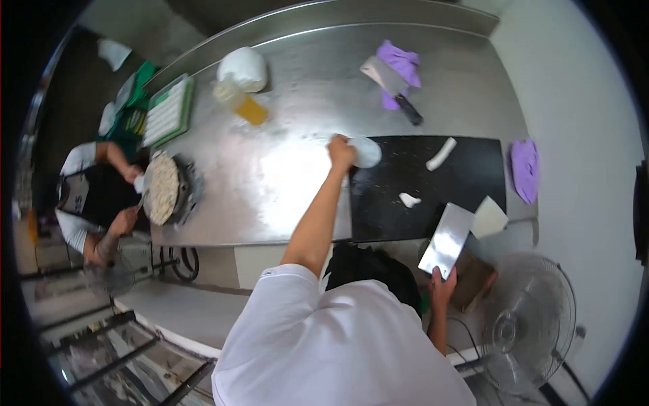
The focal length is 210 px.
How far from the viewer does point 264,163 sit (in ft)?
2.124

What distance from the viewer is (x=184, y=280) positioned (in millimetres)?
1584

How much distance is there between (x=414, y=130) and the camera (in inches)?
22.78

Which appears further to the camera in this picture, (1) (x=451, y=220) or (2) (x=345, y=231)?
(2) (x=345, y=231)

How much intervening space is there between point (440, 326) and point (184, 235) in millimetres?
982

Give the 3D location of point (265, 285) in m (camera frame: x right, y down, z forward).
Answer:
(-0.104, 0.111, 0.294)

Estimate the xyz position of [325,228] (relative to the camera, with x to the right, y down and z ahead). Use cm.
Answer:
(-1.4, 3.1, 41.2)

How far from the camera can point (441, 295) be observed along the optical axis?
453 mm

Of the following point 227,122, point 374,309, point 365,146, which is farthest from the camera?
point 227,122

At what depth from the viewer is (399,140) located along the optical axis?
583 millimetres

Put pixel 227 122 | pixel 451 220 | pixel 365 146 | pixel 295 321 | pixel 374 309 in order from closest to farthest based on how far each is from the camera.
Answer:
1. pixel 295 321
2. pixel 374 309
3. pixel 451 220
4. pixel 365 146
5. pixel 227 122

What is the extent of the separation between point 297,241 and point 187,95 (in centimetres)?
86.0

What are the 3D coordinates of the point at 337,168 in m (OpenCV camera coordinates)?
(0.012, -0.098, 0.466)

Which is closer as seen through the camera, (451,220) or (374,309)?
(374,309)

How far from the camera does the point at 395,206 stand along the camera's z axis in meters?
0.583

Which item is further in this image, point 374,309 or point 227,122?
point 227,122

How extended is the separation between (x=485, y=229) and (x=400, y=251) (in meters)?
0.874

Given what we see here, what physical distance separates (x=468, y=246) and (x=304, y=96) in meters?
1.191

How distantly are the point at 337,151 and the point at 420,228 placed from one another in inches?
13.03

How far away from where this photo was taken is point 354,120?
1.955ft

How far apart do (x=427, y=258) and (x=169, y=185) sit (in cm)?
91.5

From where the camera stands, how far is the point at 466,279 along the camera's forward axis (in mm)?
958

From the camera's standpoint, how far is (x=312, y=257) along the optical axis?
37.8 cm
